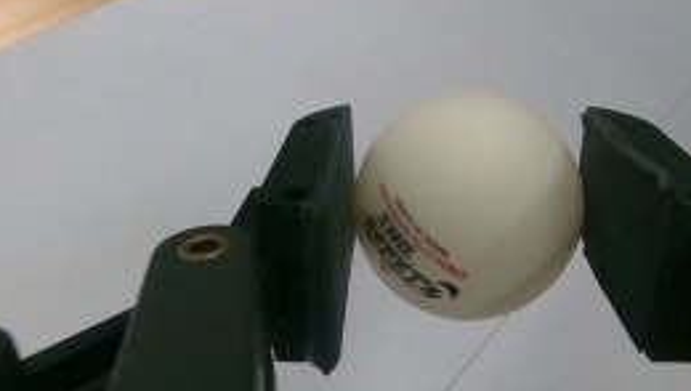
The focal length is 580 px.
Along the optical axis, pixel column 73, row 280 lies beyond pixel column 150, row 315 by 18.8 cm.
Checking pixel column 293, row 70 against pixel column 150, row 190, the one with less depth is pixel column 150, row 190.
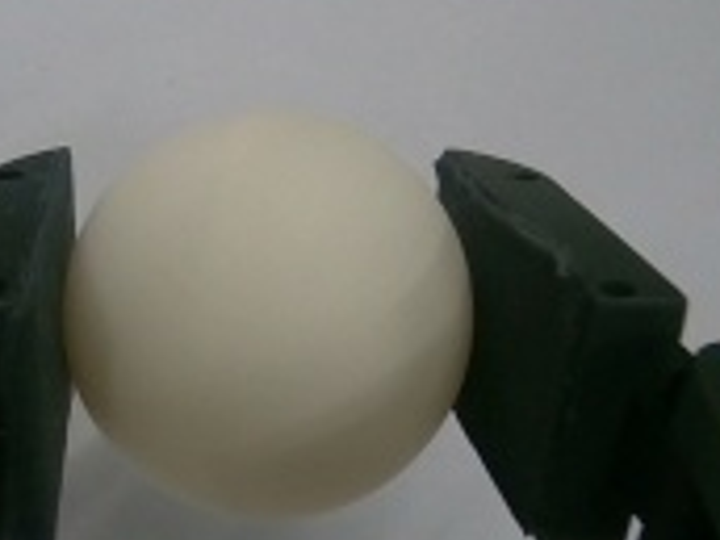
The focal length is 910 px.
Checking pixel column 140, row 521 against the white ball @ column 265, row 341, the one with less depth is the white ball @ column 265, row 341.
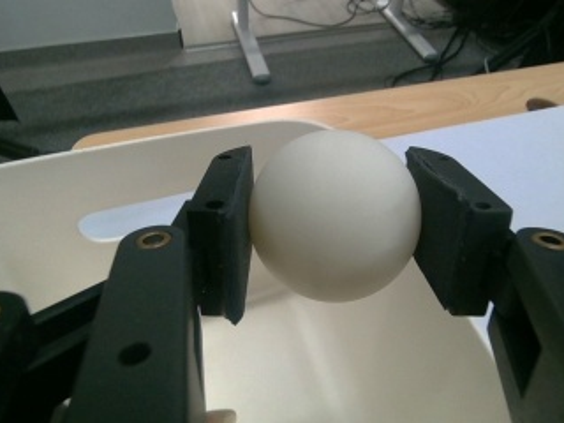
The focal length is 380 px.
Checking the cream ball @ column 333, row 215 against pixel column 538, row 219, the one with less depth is the cream ball @ column 333, row 215.
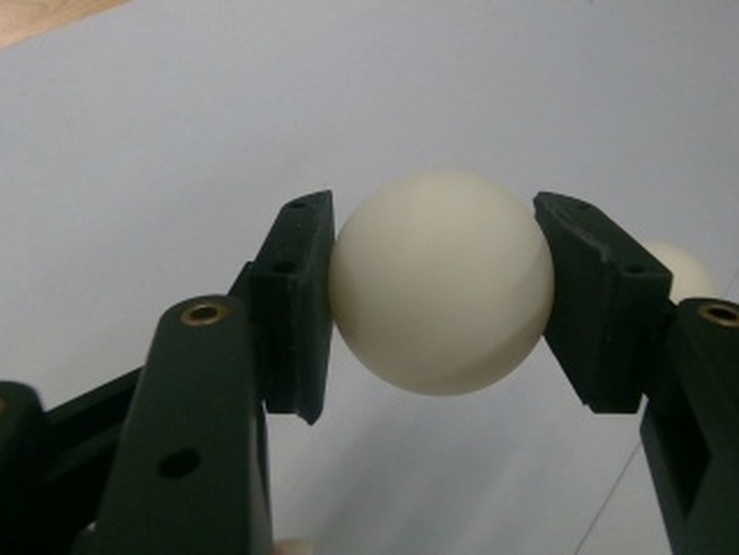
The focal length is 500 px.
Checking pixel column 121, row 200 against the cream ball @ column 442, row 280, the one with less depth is the cream ball @ column 442, row 280.
